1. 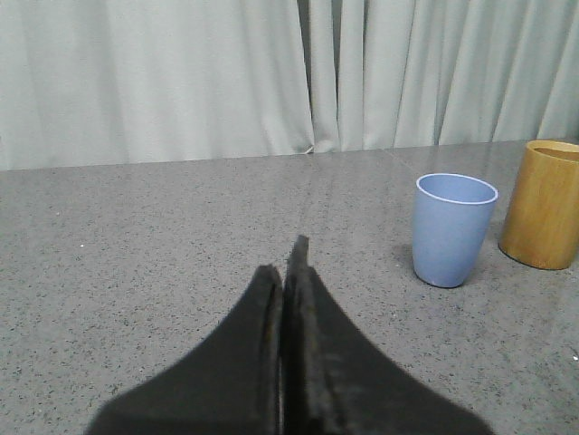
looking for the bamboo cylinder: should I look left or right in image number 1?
right
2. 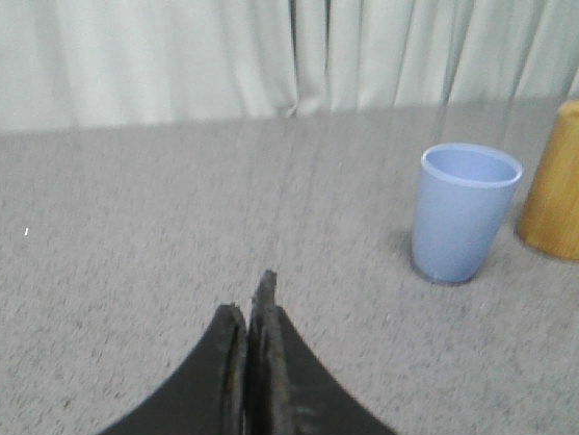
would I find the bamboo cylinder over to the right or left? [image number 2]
right
